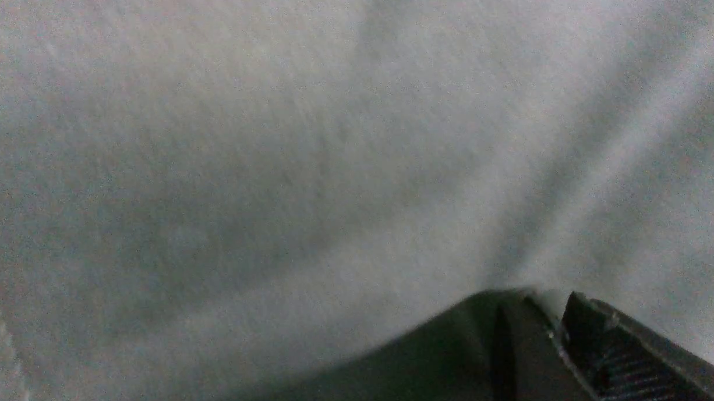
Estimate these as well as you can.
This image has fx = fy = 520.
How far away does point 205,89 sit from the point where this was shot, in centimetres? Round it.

roughly 10 centimetres

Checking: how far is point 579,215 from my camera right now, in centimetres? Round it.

roughly 14 centimetres

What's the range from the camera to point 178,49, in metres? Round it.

roughly 0.10 metres

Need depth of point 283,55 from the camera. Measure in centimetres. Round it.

roughly 11 centimetres

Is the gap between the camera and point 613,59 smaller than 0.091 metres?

no

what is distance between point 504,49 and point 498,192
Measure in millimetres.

roughly 34 millimetres

